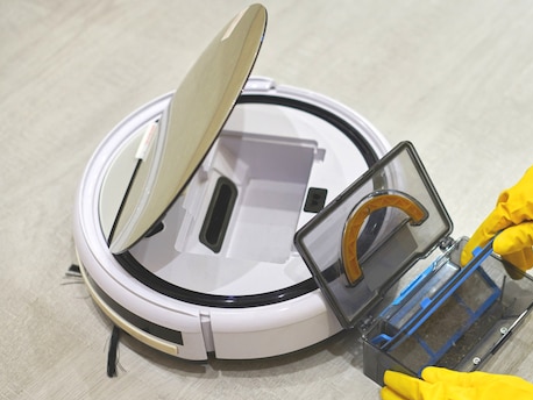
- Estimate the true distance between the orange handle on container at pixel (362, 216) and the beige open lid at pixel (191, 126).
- 6.4 inches
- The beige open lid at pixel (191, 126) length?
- around 9.6 inches
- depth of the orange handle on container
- Approximately 42.4 inches.
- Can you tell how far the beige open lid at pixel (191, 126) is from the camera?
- The camera is 42.0 inches from the beige open lid at pixel (191, 126).
